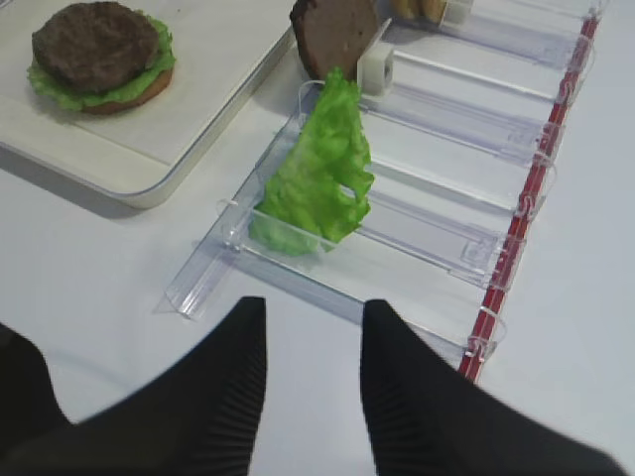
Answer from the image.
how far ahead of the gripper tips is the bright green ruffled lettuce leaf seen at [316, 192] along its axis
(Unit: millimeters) 166 mm
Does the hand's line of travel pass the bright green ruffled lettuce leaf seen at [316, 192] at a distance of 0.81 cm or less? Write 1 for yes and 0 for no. 0
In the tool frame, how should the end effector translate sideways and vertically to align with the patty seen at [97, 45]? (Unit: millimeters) 168 mm left / 57 mm up
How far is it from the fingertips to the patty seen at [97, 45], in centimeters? 34.5 cm
